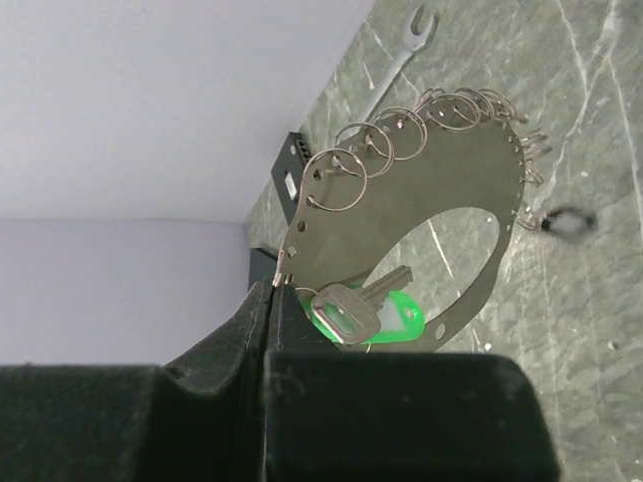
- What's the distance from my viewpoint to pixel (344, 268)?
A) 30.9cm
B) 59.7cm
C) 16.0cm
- C) 16.0cm
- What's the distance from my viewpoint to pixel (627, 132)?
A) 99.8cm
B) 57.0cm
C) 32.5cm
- C) 32.5cm
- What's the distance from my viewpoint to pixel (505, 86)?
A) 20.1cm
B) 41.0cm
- B) 41.0cm
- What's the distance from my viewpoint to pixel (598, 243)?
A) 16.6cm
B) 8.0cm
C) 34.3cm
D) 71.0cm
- C) 34.3cm
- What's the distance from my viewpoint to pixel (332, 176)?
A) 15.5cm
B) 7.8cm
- A) 15.5cm
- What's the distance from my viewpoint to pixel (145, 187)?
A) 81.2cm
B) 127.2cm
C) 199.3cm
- A) 81.2cm
